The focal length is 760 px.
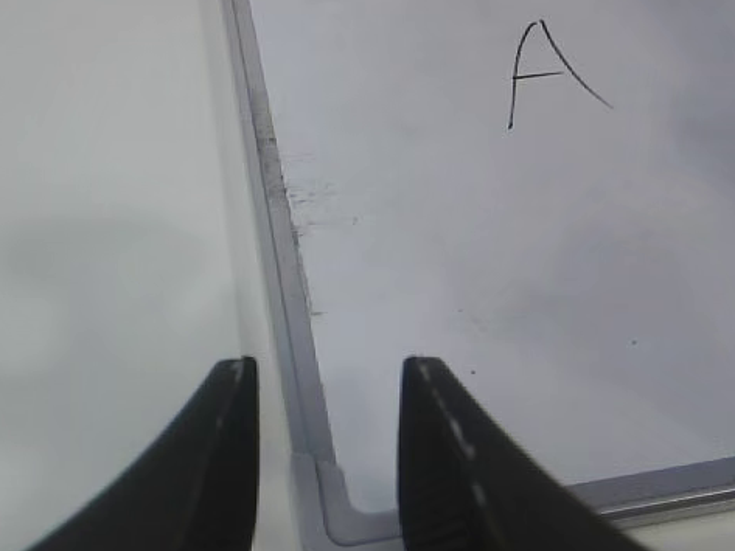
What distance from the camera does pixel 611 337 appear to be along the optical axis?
35.9cm

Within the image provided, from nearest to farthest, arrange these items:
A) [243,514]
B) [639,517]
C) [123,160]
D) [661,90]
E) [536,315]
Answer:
[243,514] < [639,517] < [536,315] < [123,160] < [661,90]

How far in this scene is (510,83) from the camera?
0.454 m

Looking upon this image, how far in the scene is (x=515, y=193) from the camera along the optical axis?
406 mm

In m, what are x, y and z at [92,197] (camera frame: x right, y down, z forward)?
(-0.145, -0.041, 0.393)

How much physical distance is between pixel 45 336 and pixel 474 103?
0.866 ft

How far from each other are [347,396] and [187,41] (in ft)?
0.855

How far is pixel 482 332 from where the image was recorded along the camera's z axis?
35.8cm

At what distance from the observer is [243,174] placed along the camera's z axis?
407 millimetres

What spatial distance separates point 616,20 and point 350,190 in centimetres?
22.2

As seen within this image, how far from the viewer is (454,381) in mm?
108

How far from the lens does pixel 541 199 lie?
0.404 m

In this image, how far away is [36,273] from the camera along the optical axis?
36.6cm

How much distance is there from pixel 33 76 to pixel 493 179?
27.9cm

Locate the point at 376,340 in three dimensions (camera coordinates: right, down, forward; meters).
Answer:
(0.004, 0.030, 0.353)

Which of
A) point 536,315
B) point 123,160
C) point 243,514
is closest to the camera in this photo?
point 243,514

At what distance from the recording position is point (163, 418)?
0.328 m

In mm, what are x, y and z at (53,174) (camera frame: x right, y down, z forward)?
(-170, -54, 402)

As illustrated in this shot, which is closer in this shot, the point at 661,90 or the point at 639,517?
the point at 639,517

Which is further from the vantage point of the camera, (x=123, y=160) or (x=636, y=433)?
(x=123, y=160)

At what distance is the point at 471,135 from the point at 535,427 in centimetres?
17.1

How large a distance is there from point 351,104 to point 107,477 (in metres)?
0.241

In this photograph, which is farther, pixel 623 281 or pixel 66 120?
pixel 66 120
